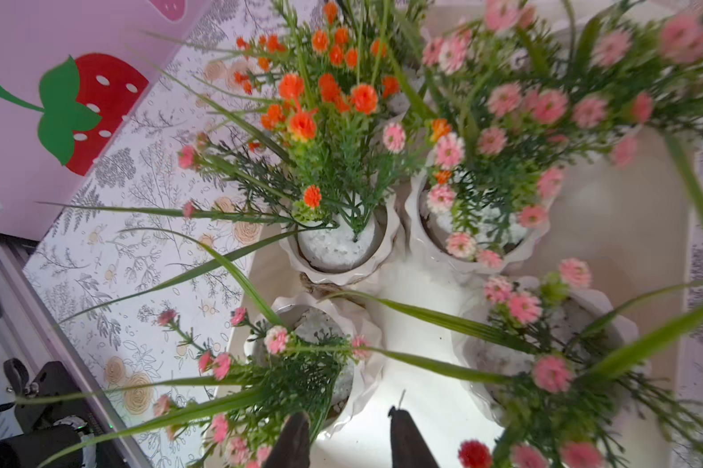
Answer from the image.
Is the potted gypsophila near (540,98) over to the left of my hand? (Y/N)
N
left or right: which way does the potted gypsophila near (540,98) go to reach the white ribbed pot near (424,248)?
left
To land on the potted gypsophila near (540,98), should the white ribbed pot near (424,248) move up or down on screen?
up
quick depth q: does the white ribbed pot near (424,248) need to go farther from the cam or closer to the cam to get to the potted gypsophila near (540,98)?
closer
